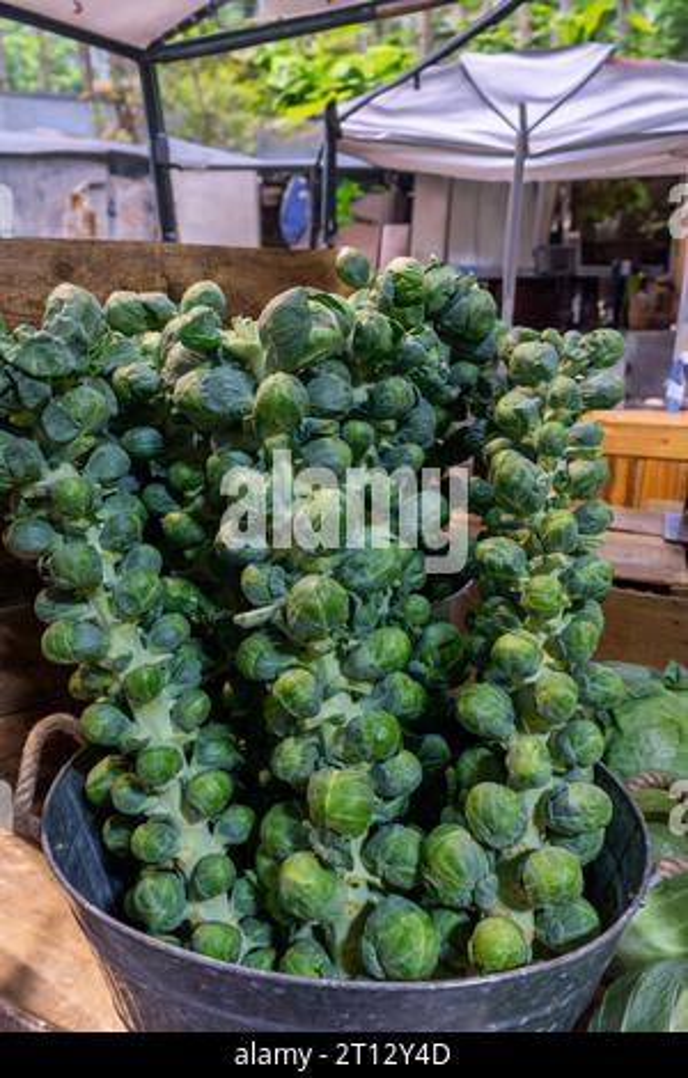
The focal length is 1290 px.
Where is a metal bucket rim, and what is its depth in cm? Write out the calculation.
Location: (354, 982)
Opposite edges: (69, 895), (620, 932)
Apparent size = sqrt((620 - 69)**2 + (932 - 895)**2) = 552 px
True size ~ 36.7 cm
Distance = focal length * true size / apparent size = 1290 * 36.7 / 552 = 85.8 cm
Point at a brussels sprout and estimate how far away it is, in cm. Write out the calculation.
Location: (400, 941)
Opposite edges: (384, 900), (413, 980)
Apparent size = sqrt((413 - 384)**2 + (980 - 900)**2) = 85 px
True size ~ 5.9 cm
Distance = focal length * true size / apparent size = 1290 * 5.9 / 85 = 89.5 cm
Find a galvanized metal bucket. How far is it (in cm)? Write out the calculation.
Location: (308, 1001)
Opposite edges: (88, 936), (606, 964)
Apparent size = sqrt((606 - 88)**2 + (964 - 936)**2) = 519 px
True size ~ 35.6 cm
Distance = focal length * true size / apparent size = 1290 * 35.6 / 519 = 88.5 cm
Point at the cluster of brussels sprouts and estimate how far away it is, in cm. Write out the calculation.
Location: (540, 643)
Opposite edges: (526, 959), (549, 331)
Apparent size = sqrt((549 - 526)**2 + (959 - 331)**2) = 628 px
True size ~ 47.0 cm
Distance = focal length * true size / apparent size = 1290 * 47.0 / 628 = 96.5 cm
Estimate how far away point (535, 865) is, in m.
0.912
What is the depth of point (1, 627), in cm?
131.8
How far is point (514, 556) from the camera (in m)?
0.957
